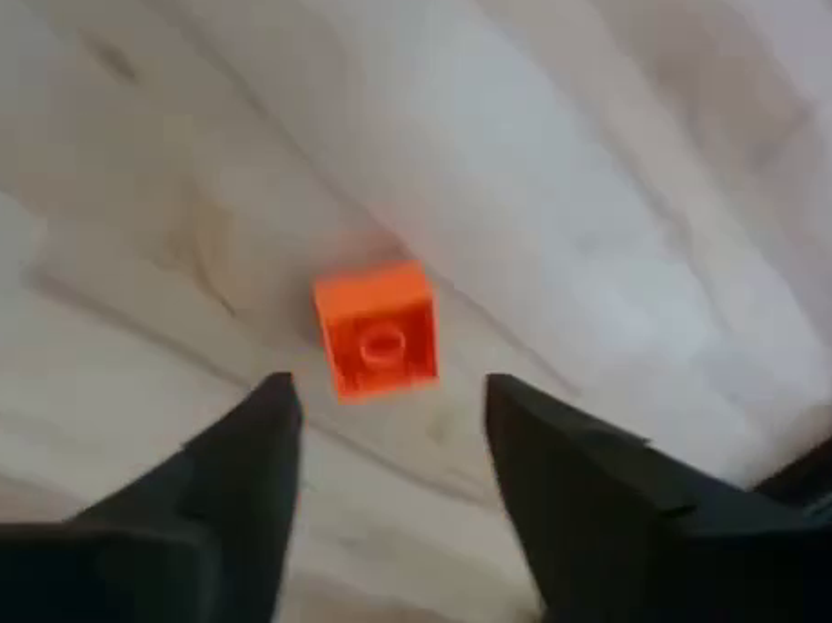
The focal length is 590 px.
Q1. Quick one: fingertip distance to the small orange block at (376, 331)?
A1. 0.064 m

